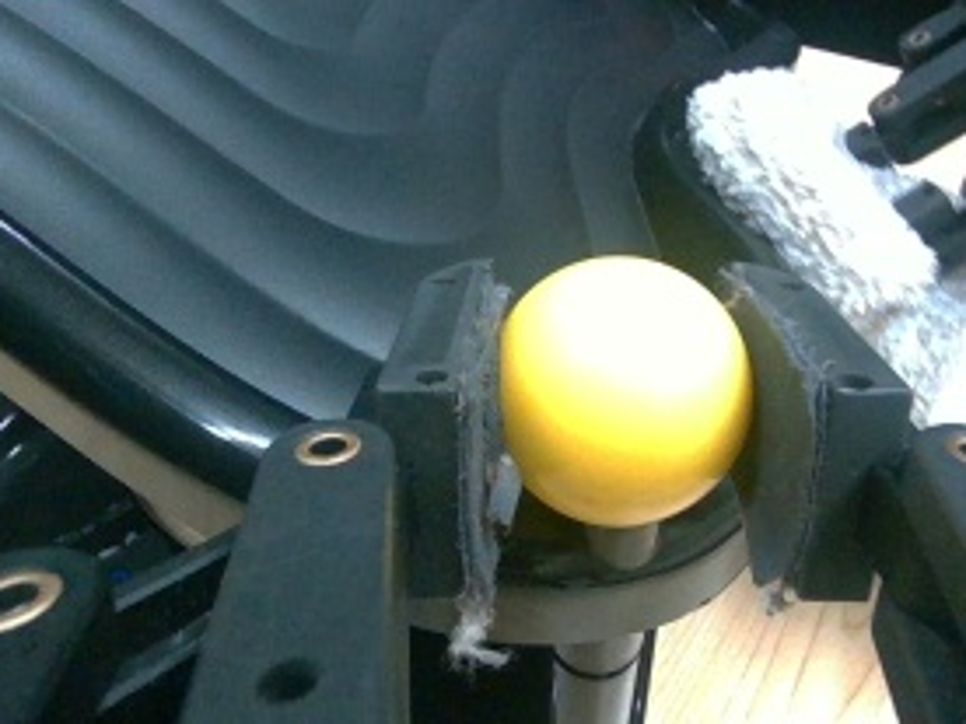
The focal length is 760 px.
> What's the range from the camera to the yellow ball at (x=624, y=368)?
~3.2 inches.
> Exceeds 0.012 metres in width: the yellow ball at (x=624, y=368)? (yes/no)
Yes.
